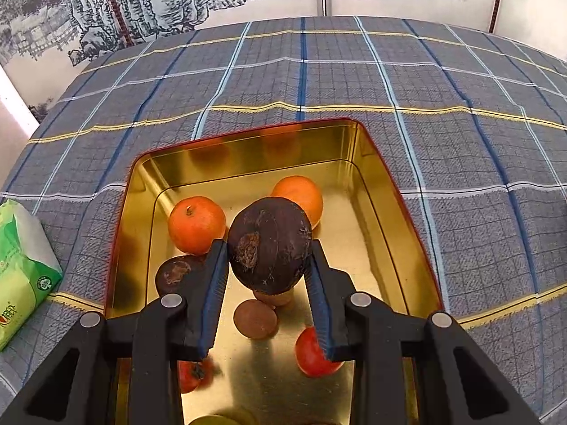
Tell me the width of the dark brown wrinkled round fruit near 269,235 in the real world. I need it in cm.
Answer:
I'd estimate 3.3 centimetres.
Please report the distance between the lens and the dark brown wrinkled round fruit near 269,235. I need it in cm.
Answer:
Estimated at 10.1 centimetres.
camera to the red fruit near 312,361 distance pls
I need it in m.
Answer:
I'd estimate 0.118 metres.
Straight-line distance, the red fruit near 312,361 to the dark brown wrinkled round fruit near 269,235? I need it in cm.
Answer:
Just about 7.8 centimetres.
